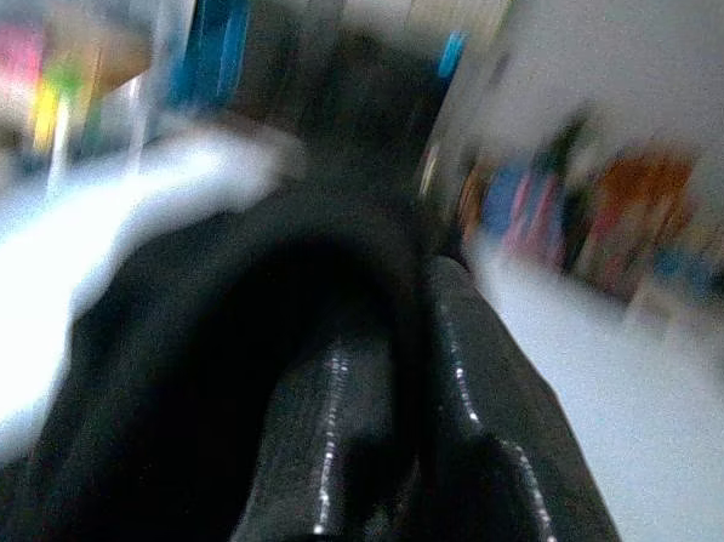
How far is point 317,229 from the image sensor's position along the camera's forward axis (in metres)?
0.070

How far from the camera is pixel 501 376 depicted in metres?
0.062

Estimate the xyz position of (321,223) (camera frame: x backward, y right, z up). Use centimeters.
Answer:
(-7.1, -0.6, 0.7)

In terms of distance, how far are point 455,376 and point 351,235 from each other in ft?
0.079

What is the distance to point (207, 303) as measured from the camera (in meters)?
0.069

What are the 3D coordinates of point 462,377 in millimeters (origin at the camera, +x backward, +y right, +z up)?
(-61, 12, -13)

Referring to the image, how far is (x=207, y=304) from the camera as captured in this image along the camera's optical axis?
6.9cm

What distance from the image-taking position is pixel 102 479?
0.068m

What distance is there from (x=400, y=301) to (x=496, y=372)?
0.016 m

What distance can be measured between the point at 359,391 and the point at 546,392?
0.025 meters

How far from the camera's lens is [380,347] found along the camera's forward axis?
2.52 inches

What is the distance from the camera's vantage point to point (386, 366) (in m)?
0.063

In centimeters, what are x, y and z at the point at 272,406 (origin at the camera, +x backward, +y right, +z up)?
(-6.4, -1.2, -1.8)

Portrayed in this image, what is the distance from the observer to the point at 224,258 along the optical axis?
7.1 cm

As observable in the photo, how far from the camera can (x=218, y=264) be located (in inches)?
2.77
